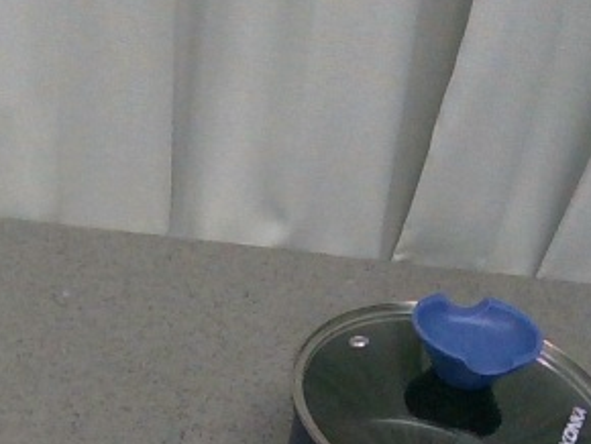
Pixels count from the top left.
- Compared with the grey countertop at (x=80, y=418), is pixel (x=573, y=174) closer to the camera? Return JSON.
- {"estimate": false}
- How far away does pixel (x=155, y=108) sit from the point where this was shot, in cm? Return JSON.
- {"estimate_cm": 66.3}
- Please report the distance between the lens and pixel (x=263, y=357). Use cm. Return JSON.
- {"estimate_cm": 58.0}
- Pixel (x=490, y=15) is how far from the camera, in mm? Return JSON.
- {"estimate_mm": 615}
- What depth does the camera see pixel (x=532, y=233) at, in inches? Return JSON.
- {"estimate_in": 28.8}
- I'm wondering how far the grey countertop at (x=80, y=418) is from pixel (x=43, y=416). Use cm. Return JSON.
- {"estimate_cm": 2.3}
